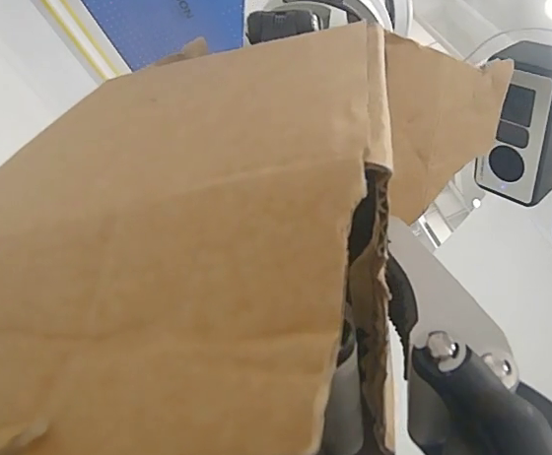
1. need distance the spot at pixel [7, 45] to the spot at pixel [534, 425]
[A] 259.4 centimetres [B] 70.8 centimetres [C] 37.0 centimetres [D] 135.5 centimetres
A
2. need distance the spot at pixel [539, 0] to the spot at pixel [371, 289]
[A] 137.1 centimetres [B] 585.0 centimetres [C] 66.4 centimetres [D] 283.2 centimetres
B
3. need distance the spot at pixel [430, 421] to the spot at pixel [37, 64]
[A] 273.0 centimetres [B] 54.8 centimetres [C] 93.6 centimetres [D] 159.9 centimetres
A
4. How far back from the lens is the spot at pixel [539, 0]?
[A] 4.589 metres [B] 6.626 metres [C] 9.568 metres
A
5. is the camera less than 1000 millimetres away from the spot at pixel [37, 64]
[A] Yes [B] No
B
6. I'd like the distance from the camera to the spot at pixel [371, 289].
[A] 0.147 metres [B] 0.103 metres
B
